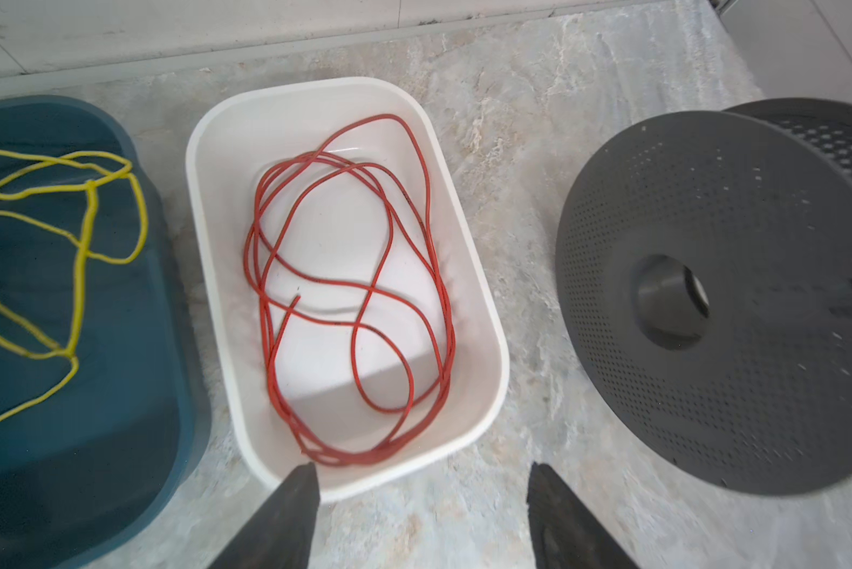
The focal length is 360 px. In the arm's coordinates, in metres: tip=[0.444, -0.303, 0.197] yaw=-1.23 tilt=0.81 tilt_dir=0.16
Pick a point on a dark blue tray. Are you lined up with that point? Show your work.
Dark blue tray: pixel (63, 322)
Spot straight below the gripper: (372, 435)
Gap right in the picture ≈ -0.210 m
Gap up in the picture ≈ 0.070 m
Picture right, in the arm's axes = (cos(yaw), sin(yaw)) = (cos(-1.23), sin(-1.23)) = (0.334, -0.942)
Picture up, in the arm's axes = (-sin(yaw), cos(yaw)) = (0.942, 0.334)
Move = gap right × picture right + gap up × picture up = -0.210 × (0.334, -0.942) + 0.070 × (0.942, 0.334) = (-0.004, 0.221) m
Target = tip + move = (0.444, -0.303) + (-0.004, 0.221) = (0.440, -0.082) m
Length of the move = √((-0.004)² + 0.221²) = 0.221 m
Lined up (within 0.02 m)? 0.221 ≥ 0.02, so no
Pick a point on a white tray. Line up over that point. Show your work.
White tray: pixel (488, 310)
Spot straight below the gripper: (372, 435)
Gap right in the picture ≈ 0.068 m
Gap up in the picture ≈ 0.072 m
Picture right, in the arm's axes = (cos(yaw), sin(yaw)) = (cos(-1.23), sin(-1.23)) = (0.334, -0.942)
Picture up, in the arm's axes = (-sin(yaw), cos(yaw)) = (0.942, 0.334)
Move = gap right × picture right + gap up × picture up = 0.068 × (0.334, -0.942) + 0.072 × (0.942, 0.334) = (0.091, -0.040) m
Target = tip + move = (0.444, -0.303) + (0.091, -0.040) = (0.535, -0.343) m
Length of the move = √(0.091² + (-0.040)²) = 0.099 m
Lined up already (within 0.02 m)? 0.099 ≥ 0.02, so no
